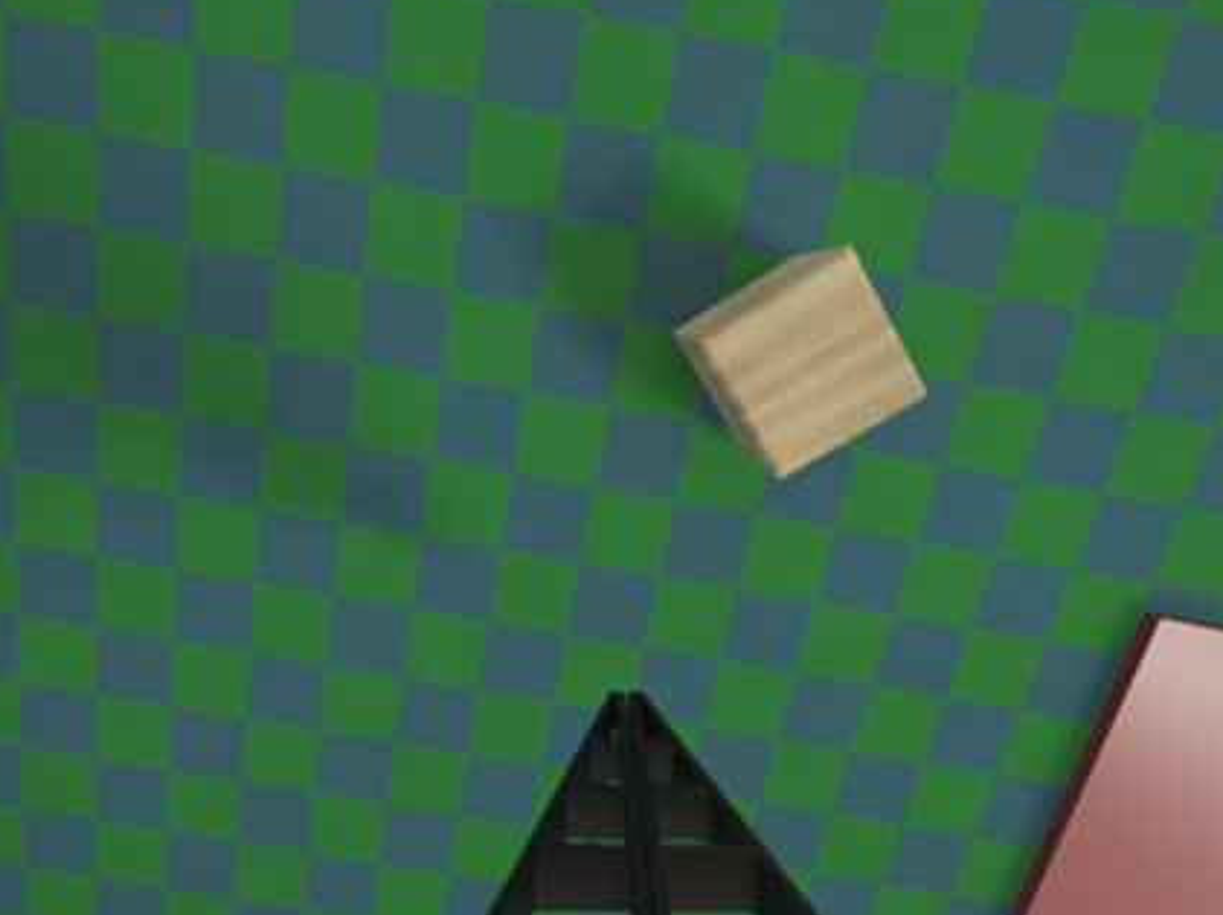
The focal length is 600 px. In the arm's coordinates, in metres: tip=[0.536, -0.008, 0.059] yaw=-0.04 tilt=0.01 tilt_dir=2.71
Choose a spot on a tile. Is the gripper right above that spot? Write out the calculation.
Tile: pixel (1189, 820)
Going straight down, the gripper lands at: (617, 613)
Gap right in the picture ≈ 0.153 m
Gap up in the picture ≈ -0.054 m
Picture right, in the arm's axes = (cos(yaw), sin(yaw)) = (cos(-0.04), sin(-0.04)) = (0.999, -0.040)
Picture up, in the arm's axes = (-sin(yaw), cos(yaw)) = (0.040, 0.999)
Move = gap right × picture right + gap up × picture up = 0.153 × (0.999, -0.040) + (-0.054) × (0.040, 0.999) = (0.151, -0.060) m
Target = tip + move = (0.536, -0.008) + (0.151, -0.060) = (0.687, -0.068) m
Length of the move = √(0.151² + (-0.060)²) = 0.162 m
Lined up (within 0.02 m)? 0.162 ≥ 0.02, so no
